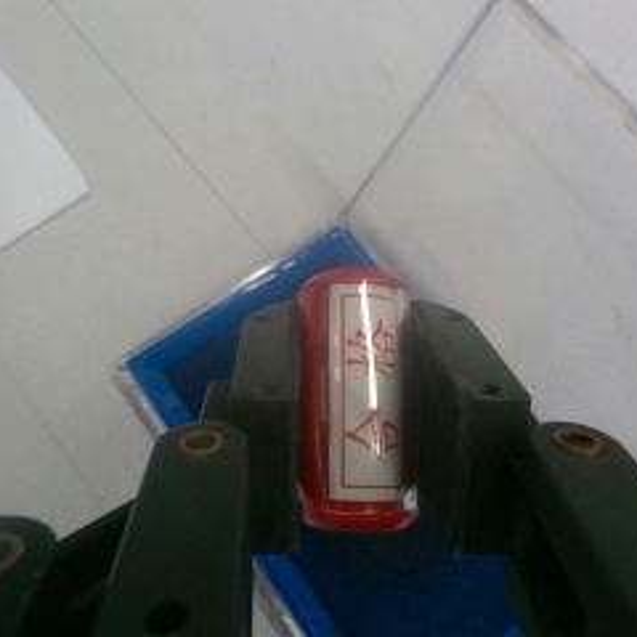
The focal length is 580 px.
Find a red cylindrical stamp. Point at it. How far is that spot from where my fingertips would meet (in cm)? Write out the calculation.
Where the fingertips would meet: pixel (347, 351), depth ≈ 11.2 cm
Red cylindrical stamp: pixel (354, 481), depth ≈ 8.5 cm
Forward = object depth - fingertip depth = 8.5 - 11.2 = -2.7 cm
Right of the fingertips ≈ -0.1 cm
Down from the fingertips ≈ 1.7 cm
Distance = √(forward² + right² + down²) = √((-2.7)² + (-0.1)² + 1.7²) = 3.2 cm
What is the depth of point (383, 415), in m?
0.088
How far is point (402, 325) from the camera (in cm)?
9.4
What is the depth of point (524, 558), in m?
0.071
